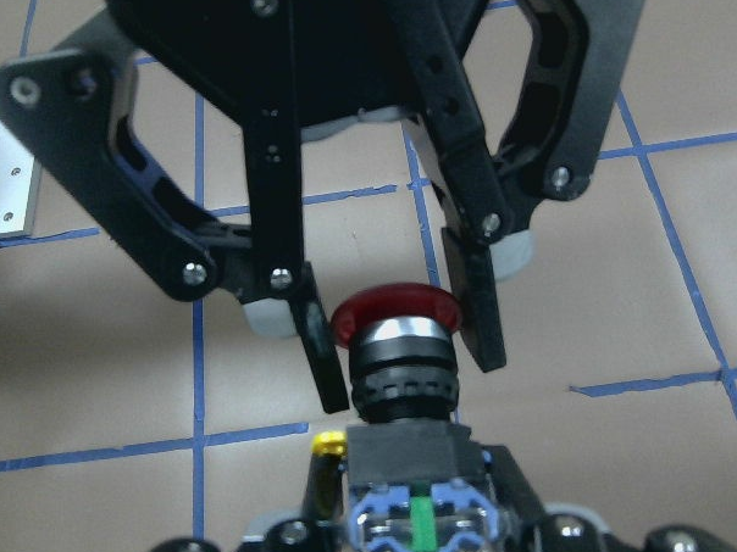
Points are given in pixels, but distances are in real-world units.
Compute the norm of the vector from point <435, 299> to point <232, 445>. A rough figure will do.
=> 37 centimetres
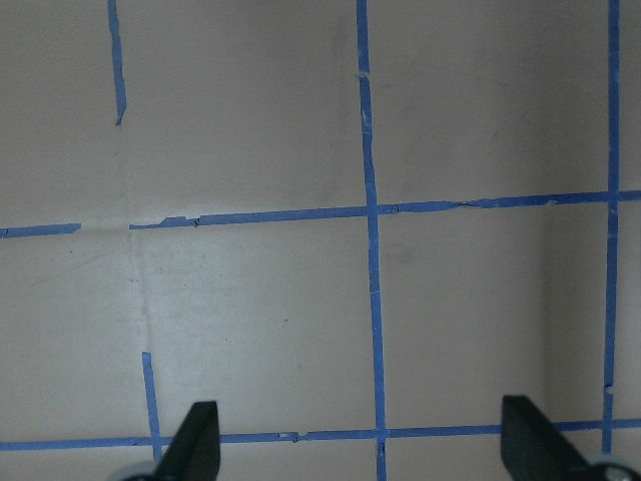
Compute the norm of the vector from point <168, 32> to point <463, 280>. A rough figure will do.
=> 36 centimetres
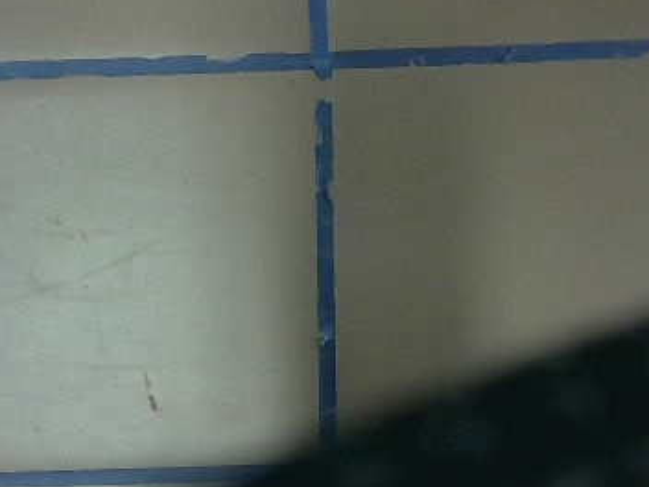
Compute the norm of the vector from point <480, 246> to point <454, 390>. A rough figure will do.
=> 9 centimetres
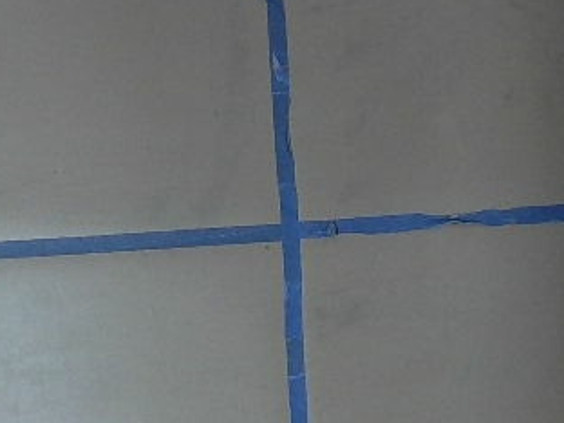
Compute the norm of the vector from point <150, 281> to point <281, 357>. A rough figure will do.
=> 8 centimetres
